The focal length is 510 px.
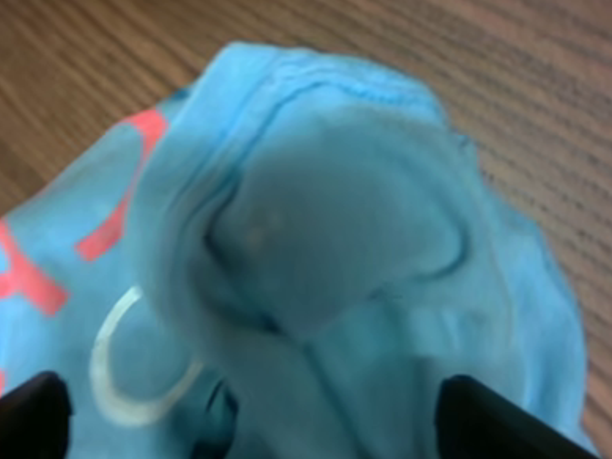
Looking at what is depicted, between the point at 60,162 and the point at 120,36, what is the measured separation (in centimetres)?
5.3

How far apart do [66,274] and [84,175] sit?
28 mm

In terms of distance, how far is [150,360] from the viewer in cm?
12.5

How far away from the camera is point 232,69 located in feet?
0.41

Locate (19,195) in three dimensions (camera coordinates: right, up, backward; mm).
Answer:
(-109, 13, -183)

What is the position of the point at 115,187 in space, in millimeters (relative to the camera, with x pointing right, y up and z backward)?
(-51, 11, -133)

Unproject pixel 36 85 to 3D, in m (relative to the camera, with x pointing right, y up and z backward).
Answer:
(-0.103, 0.055, -0.184)

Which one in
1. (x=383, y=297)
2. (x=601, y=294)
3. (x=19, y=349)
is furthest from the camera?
(x=601, y=294)

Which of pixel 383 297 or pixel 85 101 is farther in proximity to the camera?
pixel 85 101

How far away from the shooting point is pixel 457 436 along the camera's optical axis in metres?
0.09

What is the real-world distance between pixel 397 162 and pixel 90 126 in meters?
0.13

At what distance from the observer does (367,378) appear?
0.11m

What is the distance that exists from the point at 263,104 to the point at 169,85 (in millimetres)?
78

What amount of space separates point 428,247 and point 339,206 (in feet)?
0.07

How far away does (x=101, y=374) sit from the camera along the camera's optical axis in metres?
0.13

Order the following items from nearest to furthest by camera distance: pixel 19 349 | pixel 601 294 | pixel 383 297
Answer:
1. pixel 383 297
2. pixel 19 349
3. pixel 601 294

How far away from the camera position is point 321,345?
111 mm

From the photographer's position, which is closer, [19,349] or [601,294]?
[19,349]

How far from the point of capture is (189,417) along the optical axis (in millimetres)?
123

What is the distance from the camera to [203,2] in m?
0.18

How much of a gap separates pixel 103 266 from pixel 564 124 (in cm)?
15.7

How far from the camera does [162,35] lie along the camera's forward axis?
18.4 centimetres

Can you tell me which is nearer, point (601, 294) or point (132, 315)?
point (132, 315)
